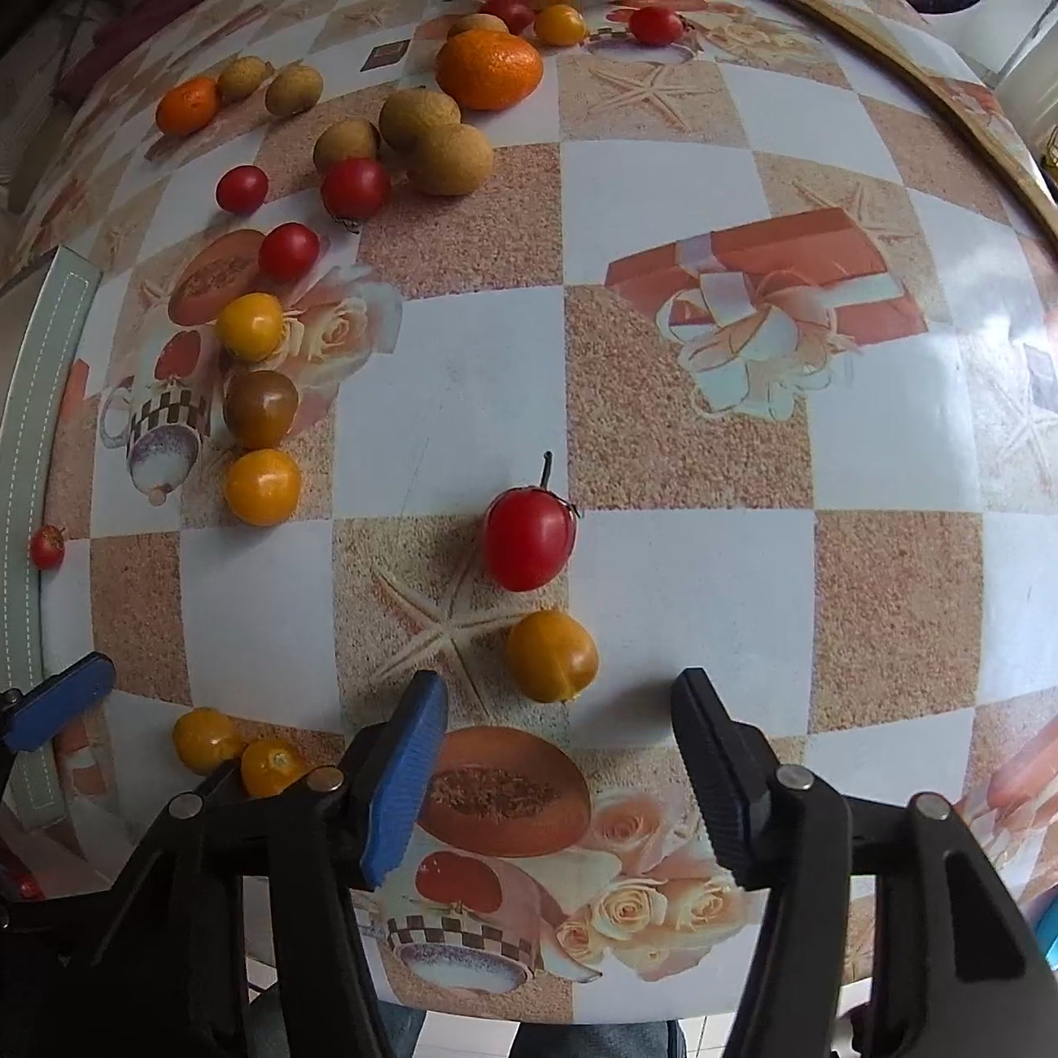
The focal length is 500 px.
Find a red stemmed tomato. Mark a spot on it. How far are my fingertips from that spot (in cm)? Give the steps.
Where the fingertips would meet: pixel (562, 693), depth ≈ 12.9 cm
Red stemmed tomato: pixel (526, 523), depth ≈ 10.7 cm
Forward = object depth - fingertip depth = 10.7 - 12.9 = -2.2 cm
Right of the fingertips ≈ -0.8 cm
Down from the fingertips ≈ -4.3 cm
Straight-line distance = sqrt(forward^2 + right^2 + down^2) = sqrt((-2.2)^2 + (-0.8)^2 + (-4.3)^2) = 4.9 cm
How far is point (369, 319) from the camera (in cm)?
12.9
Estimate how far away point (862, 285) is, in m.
0.118
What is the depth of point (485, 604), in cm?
12.7
